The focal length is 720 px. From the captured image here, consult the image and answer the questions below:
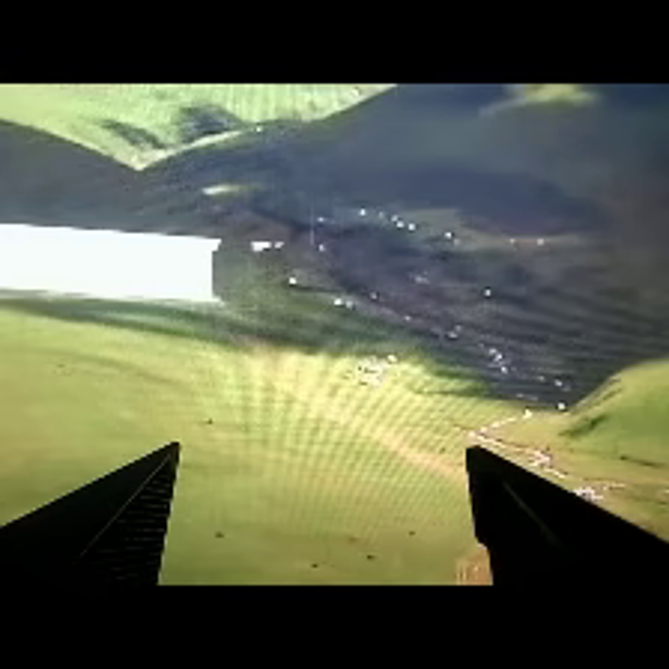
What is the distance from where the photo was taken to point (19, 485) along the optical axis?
0.345 meters

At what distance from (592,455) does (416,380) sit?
0.095m

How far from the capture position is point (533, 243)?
1.042ft

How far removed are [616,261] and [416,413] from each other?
0.370ft

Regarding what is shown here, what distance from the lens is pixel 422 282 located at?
1.055 ft

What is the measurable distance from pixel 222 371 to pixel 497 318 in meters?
0.128

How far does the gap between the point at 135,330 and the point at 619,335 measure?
0.726 feet

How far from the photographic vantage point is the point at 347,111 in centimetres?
30.0

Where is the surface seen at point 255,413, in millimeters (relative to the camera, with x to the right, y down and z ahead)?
(-27, 32, 338)

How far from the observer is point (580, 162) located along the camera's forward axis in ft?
1.009

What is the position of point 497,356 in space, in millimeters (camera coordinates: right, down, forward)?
(86, 5, 332)

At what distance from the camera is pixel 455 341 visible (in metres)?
0.330

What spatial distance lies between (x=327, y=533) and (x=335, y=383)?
0.079 meters

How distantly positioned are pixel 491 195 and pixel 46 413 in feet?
0.740

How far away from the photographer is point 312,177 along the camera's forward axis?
30.8cm

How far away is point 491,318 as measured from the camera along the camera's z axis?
0.327m

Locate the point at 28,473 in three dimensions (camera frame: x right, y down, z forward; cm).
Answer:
(-13.6, 6.1, 34.4)

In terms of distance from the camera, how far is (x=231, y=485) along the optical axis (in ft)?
1.143
